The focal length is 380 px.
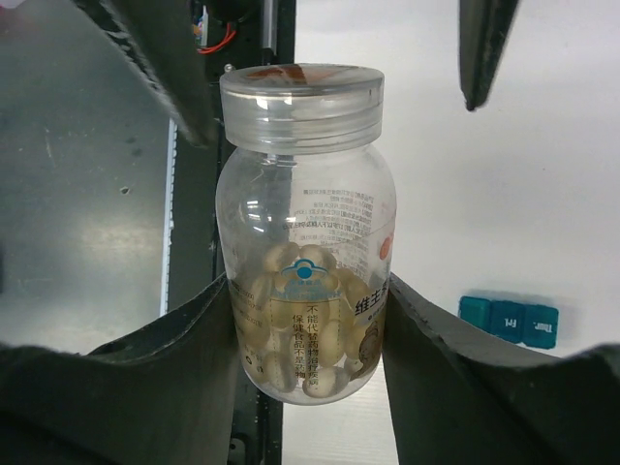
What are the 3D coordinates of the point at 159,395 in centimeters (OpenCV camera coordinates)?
(-2.7, 2.8, 6.6)

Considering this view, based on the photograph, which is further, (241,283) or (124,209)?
(124,209)

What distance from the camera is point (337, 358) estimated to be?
11.3cm

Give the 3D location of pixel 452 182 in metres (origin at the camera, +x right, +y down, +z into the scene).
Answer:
(0.146, -0.055, 0.399)

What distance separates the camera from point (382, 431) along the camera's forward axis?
396 millimetres

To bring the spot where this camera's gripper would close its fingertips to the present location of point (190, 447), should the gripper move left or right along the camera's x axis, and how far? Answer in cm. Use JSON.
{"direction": "left", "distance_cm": 2.6}

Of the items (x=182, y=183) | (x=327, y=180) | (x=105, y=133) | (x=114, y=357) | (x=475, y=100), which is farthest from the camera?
(x=105, y=133)

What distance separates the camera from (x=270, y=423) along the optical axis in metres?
0.426

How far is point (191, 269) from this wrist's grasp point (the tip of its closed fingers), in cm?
33.5

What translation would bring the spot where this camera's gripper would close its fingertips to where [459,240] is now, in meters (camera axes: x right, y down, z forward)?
(0.152, -0.011, 0.244)

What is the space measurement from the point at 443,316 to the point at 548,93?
15.46 inches

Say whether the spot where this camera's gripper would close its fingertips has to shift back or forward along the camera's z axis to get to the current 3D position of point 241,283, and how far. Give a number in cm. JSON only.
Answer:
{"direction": "back", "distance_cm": 4.4}

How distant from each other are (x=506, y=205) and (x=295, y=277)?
1.166 feet

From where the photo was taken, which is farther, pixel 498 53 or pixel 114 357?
pixel 498 53

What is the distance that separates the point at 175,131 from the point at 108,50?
0.159 metres

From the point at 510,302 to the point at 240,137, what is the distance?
35.5 centimetres

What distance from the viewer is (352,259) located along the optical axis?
0.321ft

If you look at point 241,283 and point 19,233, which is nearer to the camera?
point 241,283

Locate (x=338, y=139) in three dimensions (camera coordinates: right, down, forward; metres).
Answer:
(0.005, -0.021, 0.084)

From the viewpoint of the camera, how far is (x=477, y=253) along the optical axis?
389 mm

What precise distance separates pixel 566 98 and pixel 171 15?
0.410m

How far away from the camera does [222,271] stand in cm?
44.3

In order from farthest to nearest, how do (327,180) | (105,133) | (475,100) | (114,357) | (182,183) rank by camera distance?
(105,133) > (182,183) > (475,100) > (327,180) > (114,357)

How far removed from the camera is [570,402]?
41 millimetres

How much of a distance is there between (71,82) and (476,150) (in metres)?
0.527

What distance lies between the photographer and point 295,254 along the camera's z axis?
0.094 meters

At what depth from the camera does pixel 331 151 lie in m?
0.085
